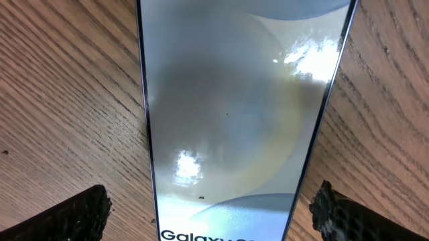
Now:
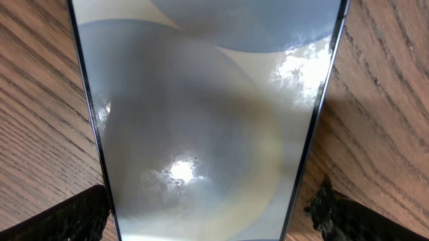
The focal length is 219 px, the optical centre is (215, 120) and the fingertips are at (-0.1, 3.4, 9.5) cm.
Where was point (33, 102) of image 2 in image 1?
[91, 65]
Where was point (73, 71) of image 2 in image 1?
[127, 38]
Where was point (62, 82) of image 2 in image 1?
[117, 48]
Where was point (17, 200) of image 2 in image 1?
[68, 155]
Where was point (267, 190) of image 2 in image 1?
[287, 145]
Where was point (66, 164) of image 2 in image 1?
[113, 122]
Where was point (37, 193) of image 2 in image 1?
[86, 148]
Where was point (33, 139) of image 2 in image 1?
[87, 99]
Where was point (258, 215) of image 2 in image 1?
[277, 169]
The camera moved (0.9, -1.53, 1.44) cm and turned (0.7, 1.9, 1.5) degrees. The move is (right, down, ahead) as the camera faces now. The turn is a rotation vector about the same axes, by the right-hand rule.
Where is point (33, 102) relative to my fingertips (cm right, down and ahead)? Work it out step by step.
Match in image 1: (91, 65)
Lens distortion: small
Without the rotation = (91, 65) rotated by (-0.7, -1.9, -1.5) degrees = (80, 70)
Disparity in x = 80 - 33 = 47 px
Pixels from centre = 80 - 215 = -135 px
Depth = (focal length * move right - pixels from centre * move ahead) / disparity = (219 * 0.9 - (-135) * 1.44) / 47 = (197.1 - (-194.4)) / 47 = 391.5 / 47 = 8.3 cm
Right of the camera = (x - centre x) * depth / focal length = (33 - 215) * 8.3 / 219 = -6.9 cm
Down from the camera = (y - centre y) * depth / focal length = (102 - 120) * 8.3 / 219 = -0.7 cm
Offset = (right, down, depth) - fingertips = (-6.9, -0.7, 8.3) - (-0.1, 3.4, 9.5) = (-6.8, -4.1, -1.2) cm
Between the fingers? no
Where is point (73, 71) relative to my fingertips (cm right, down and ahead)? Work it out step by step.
Match in image 1: (127, 38)
Lens distortion: small
Without the rotation = (127, 38) rotated by (-0.7, -1.9, -1.5) degrees = (117, 42)
Disparity in x = 117 - 73 = 44 px
Pixels from centre = 117 - 215 = -98 px
Depth = (focal length * move right - pixels from centre * move ahead) / disparity = (219 * 0.9 - (-98) * 1.44) / 44 = (197.1 - (-141.12)) / 44 = 338.22 / 44 = 7.7 cm
Right of the camera = (x - centre x) * depth / focal length = (73 - 215) * 7.7 / 219 = -5.0 cm
Down from the camera = (y - centre y) * depth / focal length = (71 - 120) * 7.7 / 219 = -1.7 cm
Offset = (right, down, depth) - fingertips = (-5.0, -1.7, 7.7) - (-0.1, 3.4, 9.5) = (-4.9, -5.1, -1.8) cm
Between the fingers? no
